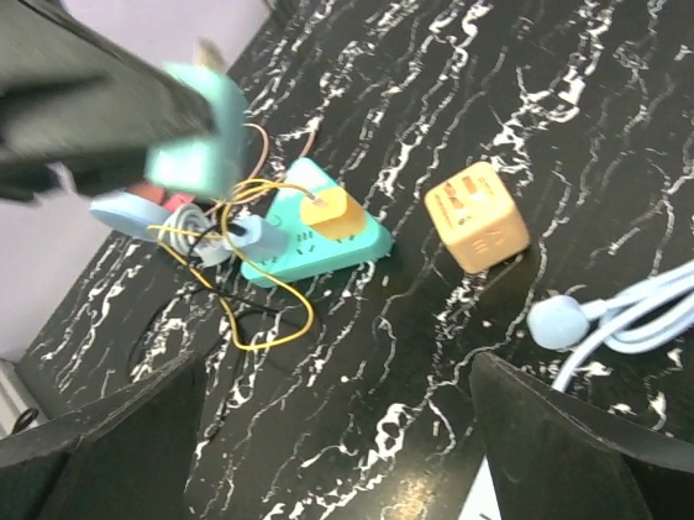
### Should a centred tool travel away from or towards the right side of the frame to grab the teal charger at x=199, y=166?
Away from

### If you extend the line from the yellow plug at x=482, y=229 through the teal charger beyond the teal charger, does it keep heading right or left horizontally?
Left

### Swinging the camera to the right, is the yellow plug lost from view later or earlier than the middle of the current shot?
Later

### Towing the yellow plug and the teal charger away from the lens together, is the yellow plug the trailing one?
No

